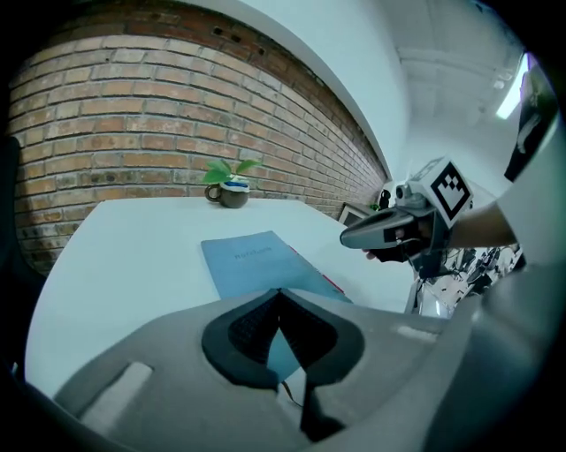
Measured from the camera, the point at 313,108 sits behind the notebook seen at 257,264 by 39.2 cm.
Looking at the pen seen at 332,282 and the point at 176,149, the camera sits closer to the pen seen at 332,282.
The point at 325,171 has a depth from the camera of 92.8 cm.
Between the point at 378,154 and the point at 271,184, the one that lies farther from the camera is the point at 378,154.
The point at 176,149 and the pen seen at 332,282 are 59.1 cm apart.
Of the point at 386,274 and the point at 210,246, the more distant from the viewpoint is the point at 386,274.
